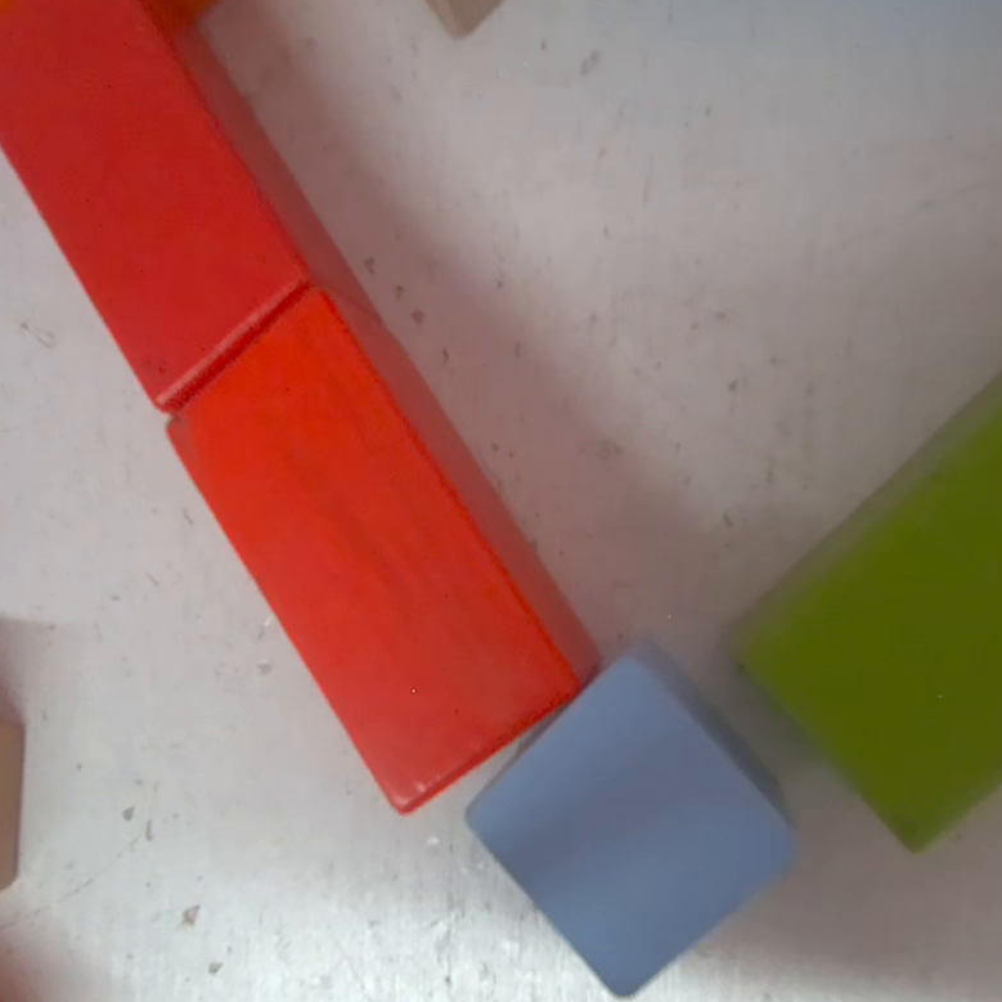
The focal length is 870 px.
Can I get the width of the light blue block located at (632, 819) in centimetres?

~3.2 centimetres

